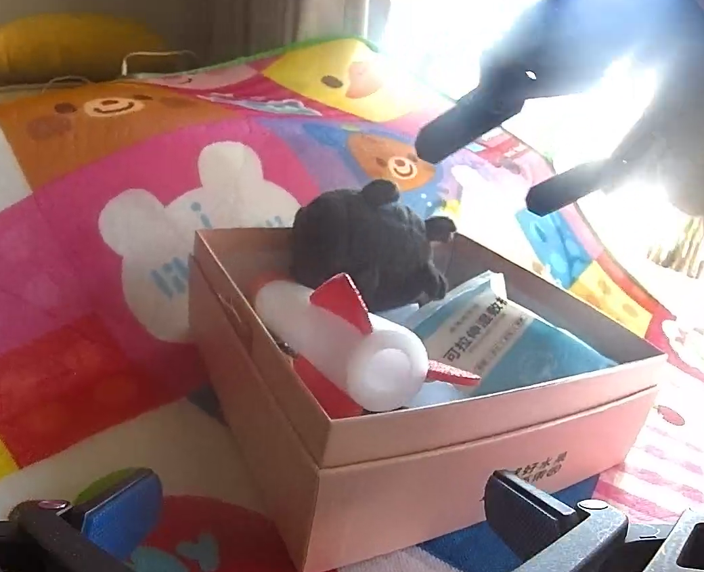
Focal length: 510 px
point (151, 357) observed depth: 280 mm.
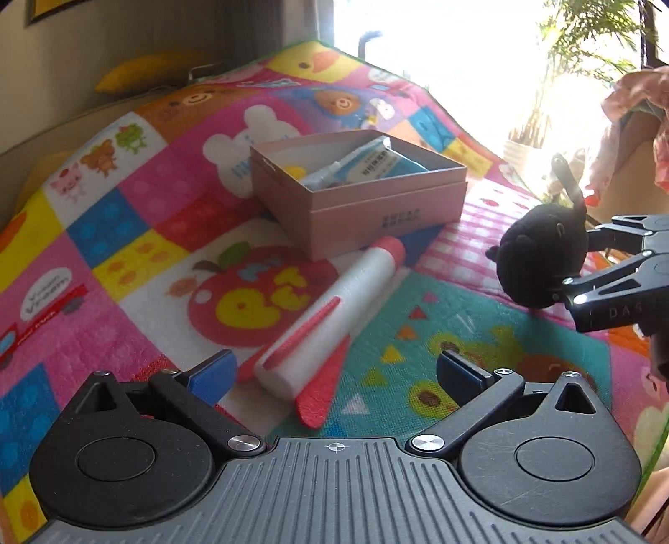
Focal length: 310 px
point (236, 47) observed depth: 811 mm.
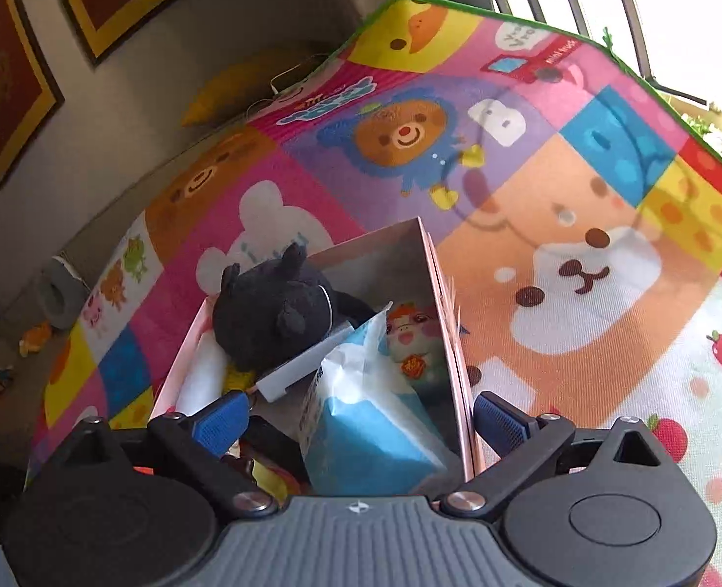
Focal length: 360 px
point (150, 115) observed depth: 1005 mm.
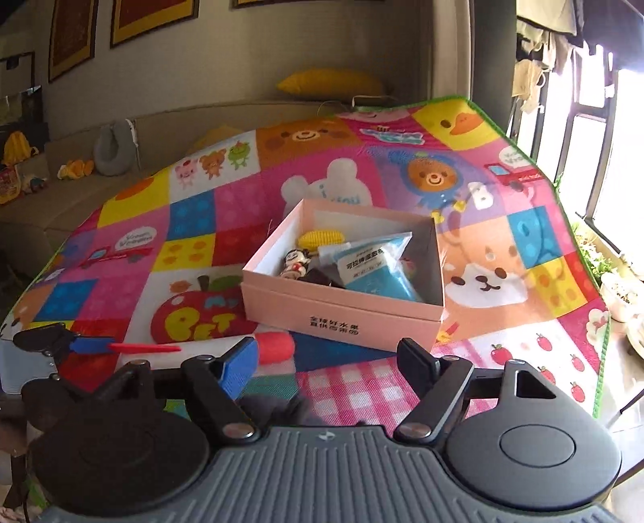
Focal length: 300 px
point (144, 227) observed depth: 499 mm.
